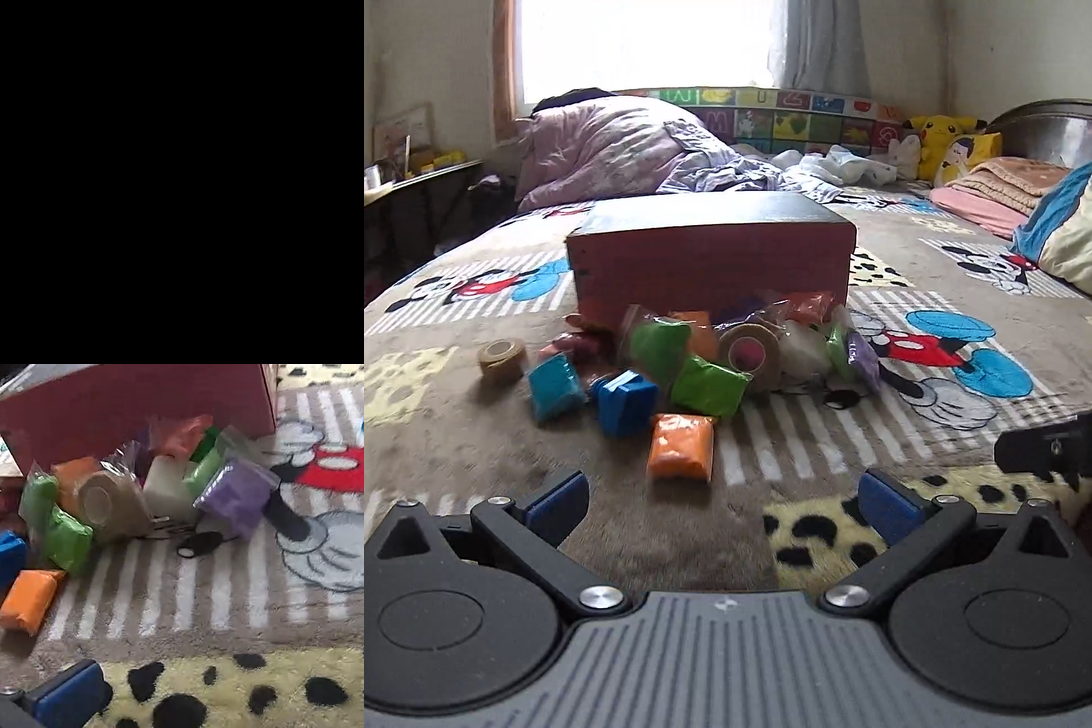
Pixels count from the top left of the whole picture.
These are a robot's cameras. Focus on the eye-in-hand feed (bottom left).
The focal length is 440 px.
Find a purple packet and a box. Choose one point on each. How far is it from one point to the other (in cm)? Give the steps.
Purple packet: at (238, 494), depth ~ 30.4 cm
Box: at (147, 383), depth ~ 35.8 cm
Offset in the image plane ~ 13.7 cm
Depth offset = 35.8 - 30.4 = 5.4 cm
Straight-line distance = sqrt(offset in the image plane**2 + depth offset**2) = sqrt(13.7**2 + 5.4**2) = 14.7 cm
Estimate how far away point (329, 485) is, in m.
0.322
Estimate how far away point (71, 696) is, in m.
0.108
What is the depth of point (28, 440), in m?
0.391
